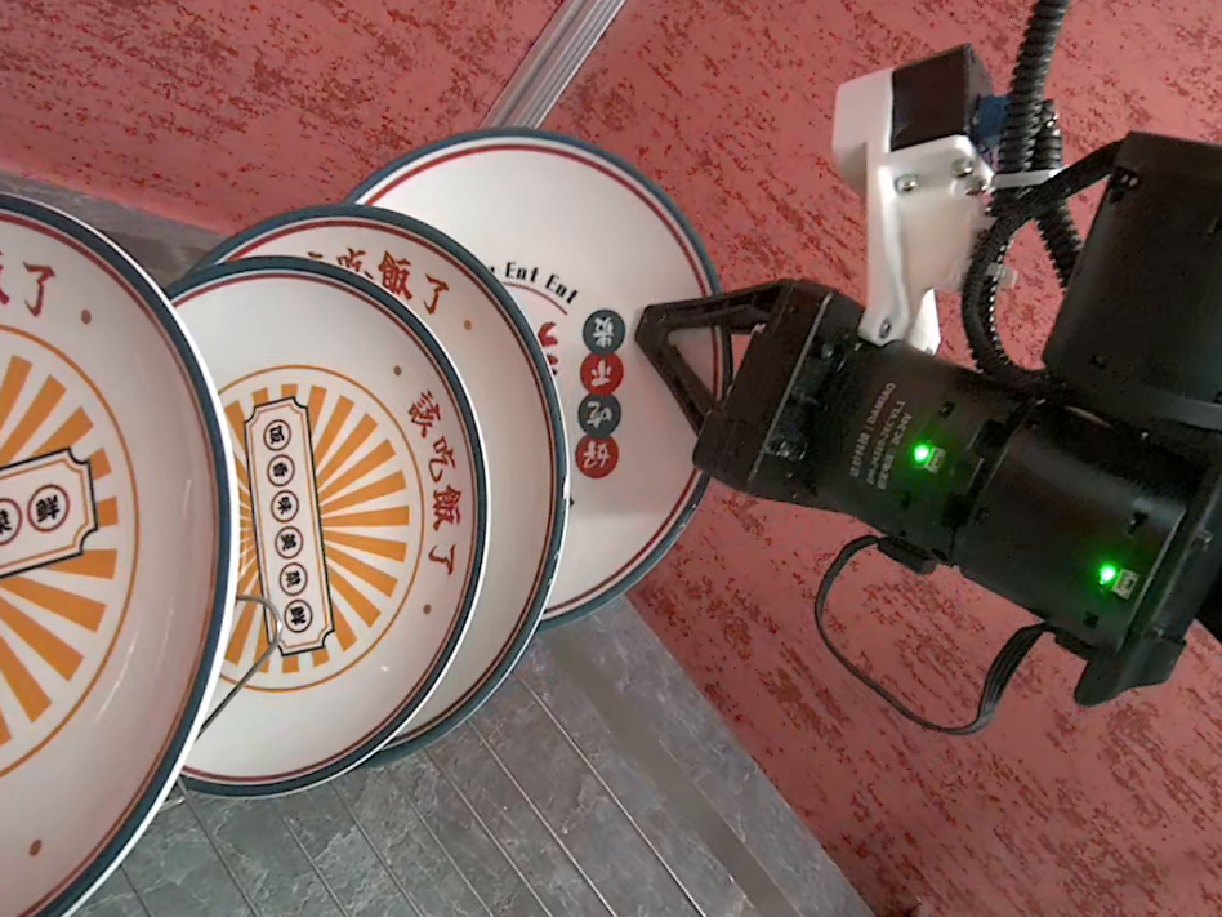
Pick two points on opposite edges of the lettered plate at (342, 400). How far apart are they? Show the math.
Real span ≈ 16.7 cm
Edge pixels: (328, 263), (340, 772)
Span in the image = √((340 − 328)² + (772 − 263)²) = 509 px
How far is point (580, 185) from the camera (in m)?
0.359
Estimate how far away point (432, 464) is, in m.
0.308
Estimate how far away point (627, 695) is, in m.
0.623
